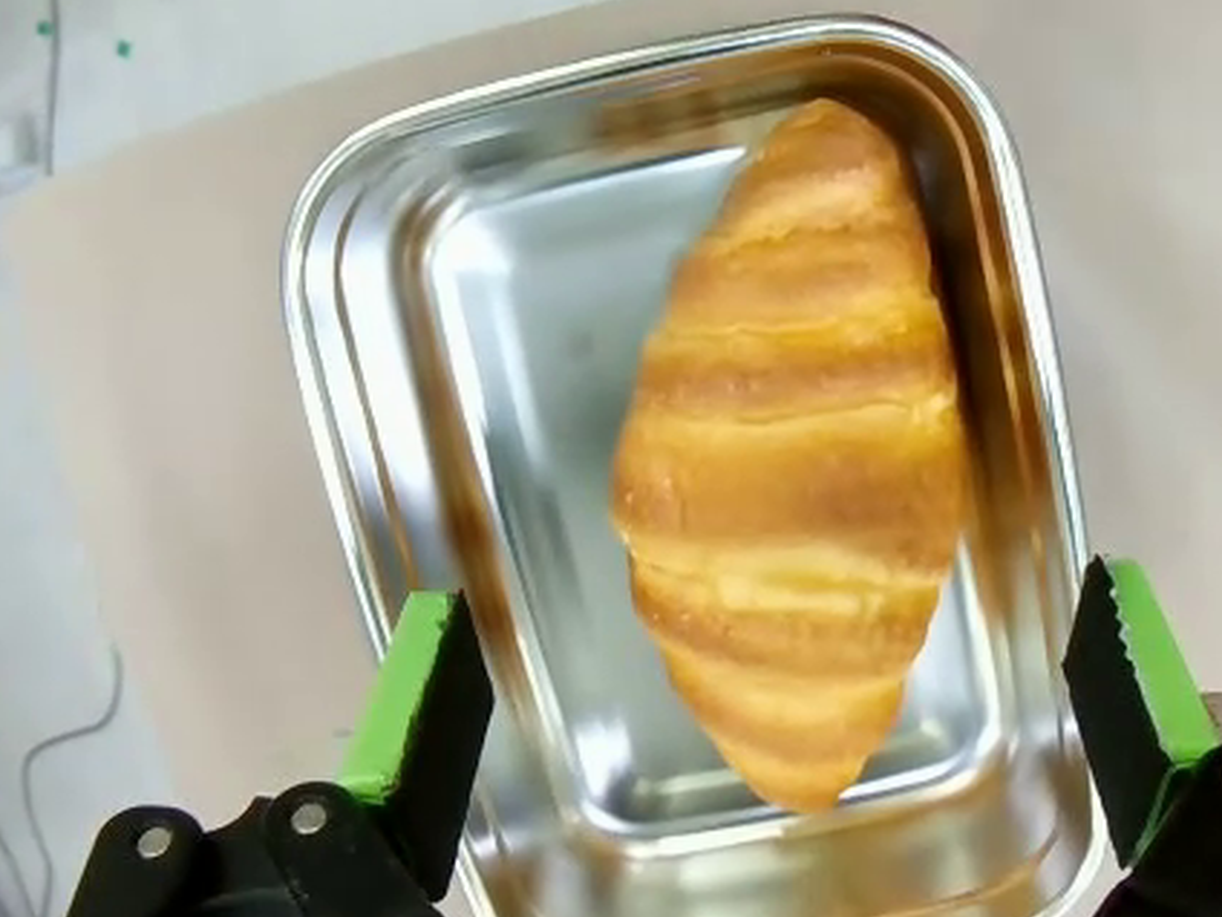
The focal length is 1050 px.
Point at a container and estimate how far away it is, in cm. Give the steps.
Location: (347, 295)
Opposite edges: (354, 595), (1072, 451)
Size in the image = √((1072 − 354)² + (595 − 451)²) = 732 px
Real size ≈ 13.0 cm
Distance = focal length × real size / size in the image = 1050 × 13.0 / 732 = 18.6 cm
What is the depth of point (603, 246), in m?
0.220
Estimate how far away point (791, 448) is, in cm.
18.2
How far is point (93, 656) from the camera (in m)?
1.185
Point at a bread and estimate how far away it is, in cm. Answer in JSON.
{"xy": [796, 459], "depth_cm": 18.2}
